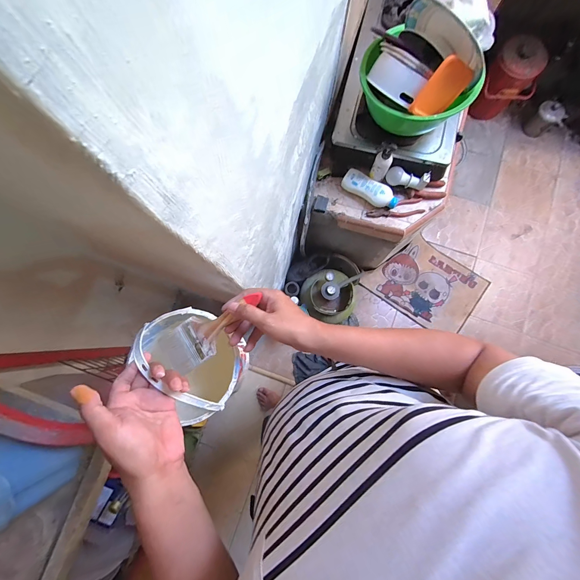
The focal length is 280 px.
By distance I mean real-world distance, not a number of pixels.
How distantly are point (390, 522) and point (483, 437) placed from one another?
9.4 centimetres

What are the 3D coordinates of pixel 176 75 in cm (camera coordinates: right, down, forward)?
(-7.8, -14.8, 19.0)

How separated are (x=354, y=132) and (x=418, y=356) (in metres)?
0.803

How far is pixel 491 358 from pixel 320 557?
31.0 centimetres

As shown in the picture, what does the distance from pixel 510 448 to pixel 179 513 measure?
1.042ft

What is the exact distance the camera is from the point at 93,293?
90.6 cm

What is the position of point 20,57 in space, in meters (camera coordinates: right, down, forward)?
(-0.105, -0.091, 0.108)

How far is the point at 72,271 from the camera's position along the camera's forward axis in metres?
0.837

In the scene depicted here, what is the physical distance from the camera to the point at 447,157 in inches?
34.47

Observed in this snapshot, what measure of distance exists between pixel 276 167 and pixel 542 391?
479 millimetres

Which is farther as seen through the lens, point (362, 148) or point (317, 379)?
point (362, 148)

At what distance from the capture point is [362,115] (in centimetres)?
90.9

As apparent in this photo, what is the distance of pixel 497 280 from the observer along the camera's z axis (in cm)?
142.7

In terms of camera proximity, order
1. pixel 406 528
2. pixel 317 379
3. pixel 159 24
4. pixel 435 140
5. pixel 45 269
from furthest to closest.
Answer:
pixel 435 140, pixel 45 269, pixel 317 379, pixel 406 528, pixel 159 24

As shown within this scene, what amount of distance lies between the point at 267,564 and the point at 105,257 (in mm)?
944

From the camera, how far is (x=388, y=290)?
1438 millimetres

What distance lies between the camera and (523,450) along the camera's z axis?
0.197 metres

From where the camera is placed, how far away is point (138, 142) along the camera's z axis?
179 mm

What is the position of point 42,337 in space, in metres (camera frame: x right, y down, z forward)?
(-0.722, 0.139, 0.805)

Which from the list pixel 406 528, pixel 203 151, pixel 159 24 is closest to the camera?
pixel 159 24

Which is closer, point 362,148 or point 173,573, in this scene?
point 173,573

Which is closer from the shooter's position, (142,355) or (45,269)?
(142,355)

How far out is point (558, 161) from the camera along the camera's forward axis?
1.675 metres
